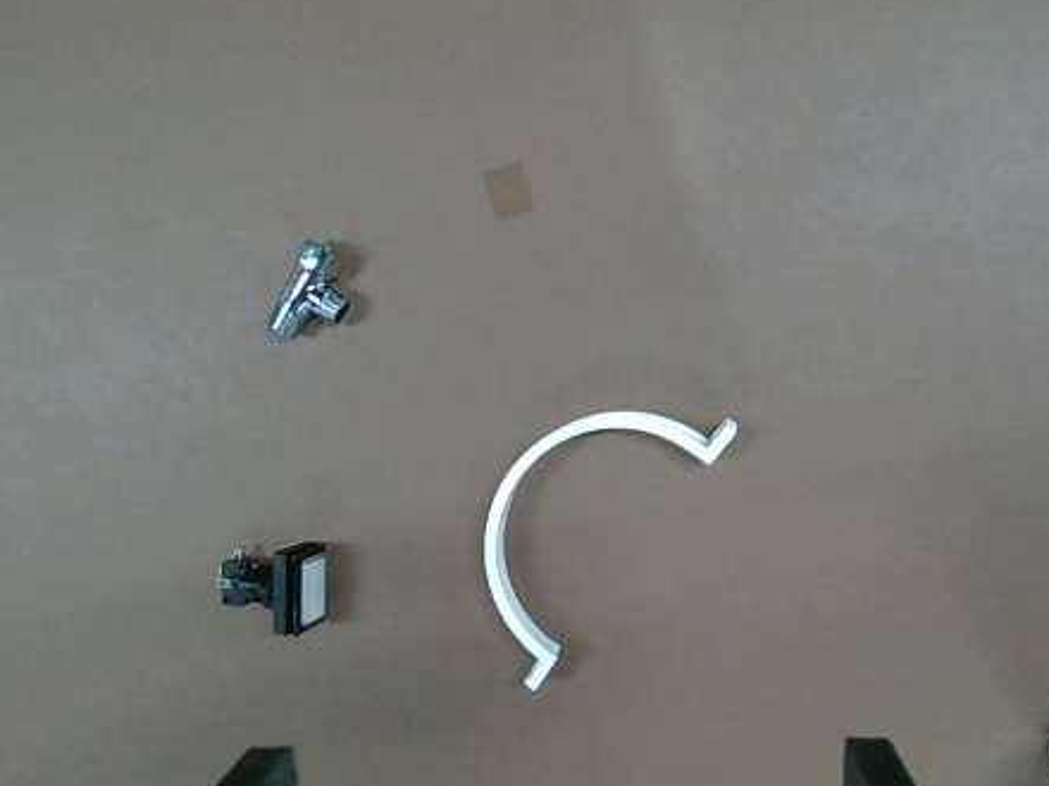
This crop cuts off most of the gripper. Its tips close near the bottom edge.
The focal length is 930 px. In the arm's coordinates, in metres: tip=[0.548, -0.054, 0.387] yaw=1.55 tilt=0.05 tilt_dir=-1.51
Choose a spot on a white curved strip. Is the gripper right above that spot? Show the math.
White curved strip: pixel (704, 448)
Going straight down, the gripper lands at: (648, 456)
Error right in the picture ≈ 0.033 m
Error up in the picture ≈ 0.007 m
Picture right, in the arm's axes = (cos(yaw), sin(yaw)) = (cos(1.55), sin(1.55)) = (0.021, 1.000)
Picture up, in the arm's axes = (-sin(yaw), cos(yaw)) = (-1.000, 0.021)
Move = error right · picture right + error up · picture up = 0.033 · (0.021, 1.000) + 0.007 · (-1.000, 0.021) = (-0.006, 0.033) m
Target = tip + move = (0.548, -0.054) + (-0.006, 0.033) = (0.542, -0.021) m
Distance to move = √((-0.006)² + 0.033²) = 0.034 m
Lined up (within 0.02 m)? 0.034 ≥ 0.02, so no
